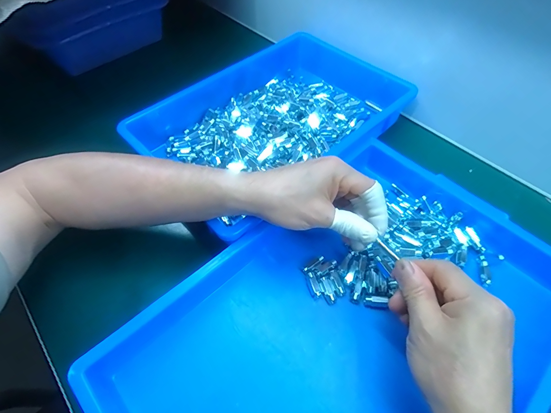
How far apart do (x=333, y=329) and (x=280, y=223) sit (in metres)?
0.128

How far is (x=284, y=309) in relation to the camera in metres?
0.329

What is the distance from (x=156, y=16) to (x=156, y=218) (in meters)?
0.497

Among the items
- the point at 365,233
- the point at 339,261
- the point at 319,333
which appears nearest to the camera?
the point at 365,233

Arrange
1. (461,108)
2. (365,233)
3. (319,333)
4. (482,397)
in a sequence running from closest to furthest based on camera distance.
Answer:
1. (482,397)
2. (365,233)
3. (319,333)
4. (461,108)

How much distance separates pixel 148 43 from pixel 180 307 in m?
0.586

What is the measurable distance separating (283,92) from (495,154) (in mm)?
389

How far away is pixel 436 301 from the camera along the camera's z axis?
24.0 cm

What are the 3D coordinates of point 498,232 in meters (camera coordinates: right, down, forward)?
(0.255, 0.030, 0.353)

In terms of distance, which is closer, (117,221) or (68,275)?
(117,221)

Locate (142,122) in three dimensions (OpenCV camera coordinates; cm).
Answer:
(-18.4, -11.6, 42.8)

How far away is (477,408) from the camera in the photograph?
0.191 m

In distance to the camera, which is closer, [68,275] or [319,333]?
[319,333]

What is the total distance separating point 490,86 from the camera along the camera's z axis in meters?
0.514

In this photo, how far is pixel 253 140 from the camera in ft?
1.424

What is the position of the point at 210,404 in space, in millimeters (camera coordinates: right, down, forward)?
(-61, 185, 288)

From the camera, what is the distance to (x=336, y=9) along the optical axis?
59.2 centimetres

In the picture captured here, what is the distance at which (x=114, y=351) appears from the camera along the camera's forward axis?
0.900 feet

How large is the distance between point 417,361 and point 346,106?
390 mm

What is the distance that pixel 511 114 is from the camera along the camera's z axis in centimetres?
51.4

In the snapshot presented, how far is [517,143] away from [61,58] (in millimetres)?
807

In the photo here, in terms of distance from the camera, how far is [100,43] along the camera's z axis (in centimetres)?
56.2

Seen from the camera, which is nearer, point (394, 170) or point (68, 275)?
point (68, 275)
